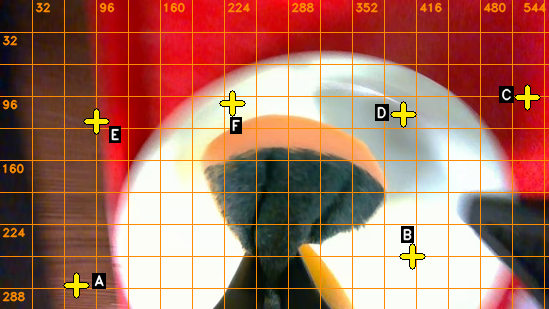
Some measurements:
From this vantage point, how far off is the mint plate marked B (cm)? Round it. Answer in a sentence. The camera sees the mint plate marked B at a depth of 16 cm.
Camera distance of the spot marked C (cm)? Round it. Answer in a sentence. The estimated depth of the spot marked C from the camera is 14 cm.
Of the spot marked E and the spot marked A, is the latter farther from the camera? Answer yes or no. Yes
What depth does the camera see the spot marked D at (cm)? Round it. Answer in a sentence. Looking through the camera, the spot marked D is about 14 cm away.
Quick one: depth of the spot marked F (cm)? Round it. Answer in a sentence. From the viewpoint of this photo, the spot marked F is 13 cm away.
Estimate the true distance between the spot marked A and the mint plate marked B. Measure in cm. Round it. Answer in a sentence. A straight line from the spot marked A to the mint plate marked B would be 19 cm long.
